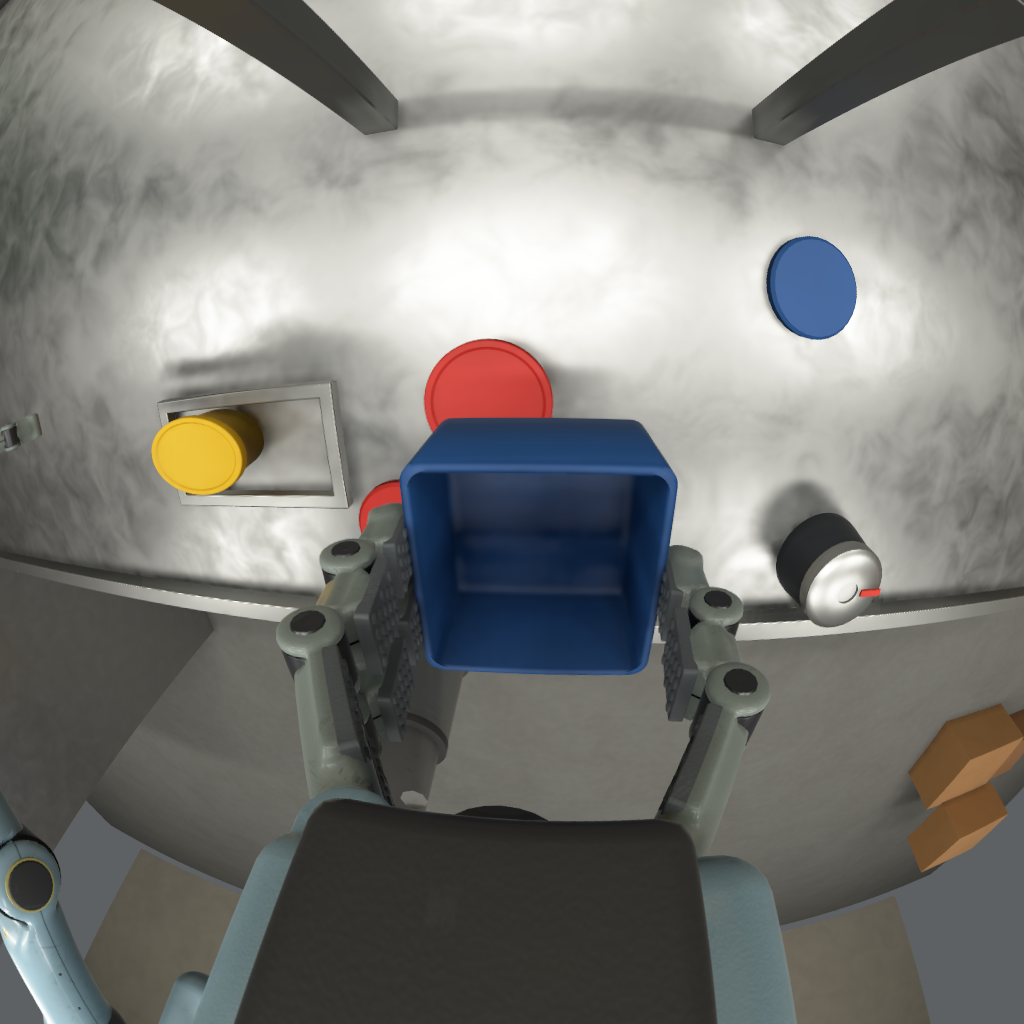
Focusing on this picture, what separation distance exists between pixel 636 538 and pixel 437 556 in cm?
7.0

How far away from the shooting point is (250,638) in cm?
173.8

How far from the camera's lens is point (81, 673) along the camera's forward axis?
3.272 ft

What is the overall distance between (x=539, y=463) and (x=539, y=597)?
0.083 meters

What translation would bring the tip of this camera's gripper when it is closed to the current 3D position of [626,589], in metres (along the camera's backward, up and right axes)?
(-0.038, -0.010, 0.037)

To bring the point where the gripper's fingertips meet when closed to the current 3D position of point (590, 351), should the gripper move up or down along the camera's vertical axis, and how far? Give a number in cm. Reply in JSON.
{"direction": "up", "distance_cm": 14.9}

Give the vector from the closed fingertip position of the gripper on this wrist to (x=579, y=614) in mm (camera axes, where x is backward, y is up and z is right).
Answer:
(-34, -19, 18)

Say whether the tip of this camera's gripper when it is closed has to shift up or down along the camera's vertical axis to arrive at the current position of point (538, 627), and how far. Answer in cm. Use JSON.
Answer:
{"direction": "down", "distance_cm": 2.2}

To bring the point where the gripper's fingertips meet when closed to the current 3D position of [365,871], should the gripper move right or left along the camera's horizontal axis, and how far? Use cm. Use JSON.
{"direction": "left", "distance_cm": 1.8}

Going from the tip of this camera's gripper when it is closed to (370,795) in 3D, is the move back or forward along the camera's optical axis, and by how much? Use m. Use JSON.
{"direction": "back", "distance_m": 0.089}

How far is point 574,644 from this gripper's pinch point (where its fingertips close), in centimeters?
3.5

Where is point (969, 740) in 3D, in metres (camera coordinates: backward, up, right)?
(-1.569, -1.306, 2.615)

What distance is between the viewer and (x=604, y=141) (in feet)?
0.934

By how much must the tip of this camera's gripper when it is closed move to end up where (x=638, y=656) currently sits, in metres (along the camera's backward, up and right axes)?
(-0.006, -0.028, 0.035)

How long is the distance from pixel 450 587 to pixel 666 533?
0.090 metres

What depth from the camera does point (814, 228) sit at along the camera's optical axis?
29.2 centimetres

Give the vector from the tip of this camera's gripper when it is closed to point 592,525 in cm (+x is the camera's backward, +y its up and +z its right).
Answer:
(-3.3, 1.5, 2.3)

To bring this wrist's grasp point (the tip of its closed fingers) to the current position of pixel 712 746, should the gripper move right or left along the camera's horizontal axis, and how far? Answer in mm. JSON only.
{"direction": "right", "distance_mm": 29}

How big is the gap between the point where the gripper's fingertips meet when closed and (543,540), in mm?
39

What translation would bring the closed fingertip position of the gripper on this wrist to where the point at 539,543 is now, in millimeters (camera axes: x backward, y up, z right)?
(-38, 8, 3)
